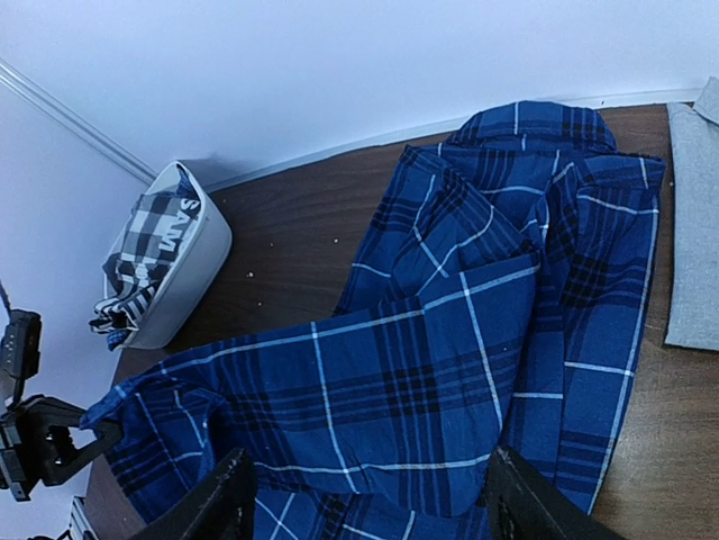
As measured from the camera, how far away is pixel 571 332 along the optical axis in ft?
0.767

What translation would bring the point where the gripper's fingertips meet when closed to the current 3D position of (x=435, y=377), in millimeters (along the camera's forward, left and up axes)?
(147, -44, -17)

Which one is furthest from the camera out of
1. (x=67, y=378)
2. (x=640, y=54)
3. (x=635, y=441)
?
(x=67, y=378)

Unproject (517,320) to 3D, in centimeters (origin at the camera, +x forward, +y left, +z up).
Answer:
(22.2, -9.4, -3.2)

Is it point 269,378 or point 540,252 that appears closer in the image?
point 540,252

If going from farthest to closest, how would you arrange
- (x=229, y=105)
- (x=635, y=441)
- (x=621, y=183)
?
(x=229, y=105) → (x=621, y=183) → (x=635, y=441)

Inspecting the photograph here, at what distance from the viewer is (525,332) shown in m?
0.224

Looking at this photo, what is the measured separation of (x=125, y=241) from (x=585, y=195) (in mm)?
672

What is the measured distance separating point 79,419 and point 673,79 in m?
0.621

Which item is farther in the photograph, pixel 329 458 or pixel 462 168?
pixel 462 168

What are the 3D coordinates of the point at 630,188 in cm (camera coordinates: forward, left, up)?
(23.1, -19.7, 5.9)

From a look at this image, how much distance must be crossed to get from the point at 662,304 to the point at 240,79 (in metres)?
0.516

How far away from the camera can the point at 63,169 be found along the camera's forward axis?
1.934 feet

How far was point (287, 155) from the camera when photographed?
0.578 meters

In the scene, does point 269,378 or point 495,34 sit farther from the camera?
point 495,34

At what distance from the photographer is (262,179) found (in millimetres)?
586

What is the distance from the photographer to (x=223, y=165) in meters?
0.653

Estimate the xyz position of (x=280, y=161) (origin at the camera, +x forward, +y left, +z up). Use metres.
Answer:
(0.596, 0.138, 0.174)

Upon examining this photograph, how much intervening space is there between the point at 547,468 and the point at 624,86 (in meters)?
0.360

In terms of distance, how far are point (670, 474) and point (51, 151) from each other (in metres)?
0.987

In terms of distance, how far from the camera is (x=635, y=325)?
20.8 cm

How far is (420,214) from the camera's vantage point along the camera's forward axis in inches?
13.89

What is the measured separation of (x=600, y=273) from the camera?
23.9 centimetres

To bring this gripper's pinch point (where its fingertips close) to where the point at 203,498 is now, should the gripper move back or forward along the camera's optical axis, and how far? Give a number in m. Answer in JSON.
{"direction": "back", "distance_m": 0.027}

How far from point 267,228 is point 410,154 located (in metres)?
0.231

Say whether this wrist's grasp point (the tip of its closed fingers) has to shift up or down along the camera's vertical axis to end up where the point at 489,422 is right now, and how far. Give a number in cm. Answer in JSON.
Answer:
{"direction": "down", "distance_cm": 4.1}

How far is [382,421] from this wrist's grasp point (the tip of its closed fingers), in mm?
166
